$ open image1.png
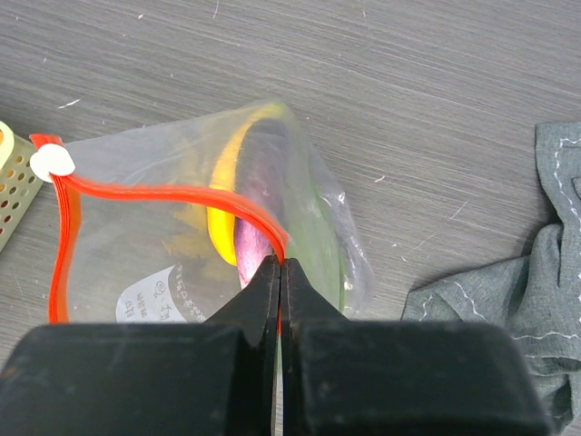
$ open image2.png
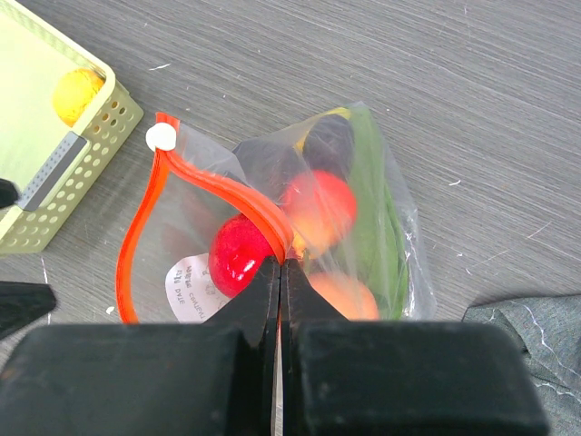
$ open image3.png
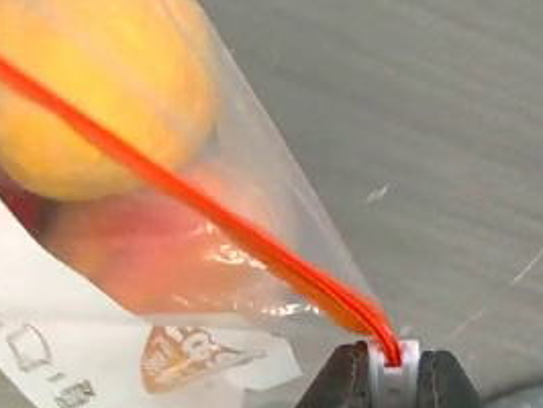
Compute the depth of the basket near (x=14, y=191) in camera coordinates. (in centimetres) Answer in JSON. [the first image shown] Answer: {"answer_cm": 33.0}
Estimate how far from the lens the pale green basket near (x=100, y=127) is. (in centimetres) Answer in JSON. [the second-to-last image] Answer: {"answer_cm": 33.2}
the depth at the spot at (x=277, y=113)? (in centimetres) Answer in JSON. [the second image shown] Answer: {"answer_cm": 38.2}
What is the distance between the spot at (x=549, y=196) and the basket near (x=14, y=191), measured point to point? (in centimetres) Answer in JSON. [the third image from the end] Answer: {"answer_cm": 53.7}
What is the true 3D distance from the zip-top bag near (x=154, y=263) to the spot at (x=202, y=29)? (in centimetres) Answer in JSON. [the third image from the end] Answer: {"answer_cm": 26.0}
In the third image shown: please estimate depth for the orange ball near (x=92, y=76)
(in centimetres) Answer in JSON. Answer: {"answer_cm": 18.1}
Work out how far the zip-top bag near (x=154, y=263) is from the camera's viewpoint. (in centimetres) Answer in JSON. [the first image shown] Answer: {"answer_cm": 36.9}
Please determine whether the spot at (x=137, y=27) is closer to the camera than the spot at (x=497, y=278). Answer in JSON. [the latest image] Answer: {"answer": true}
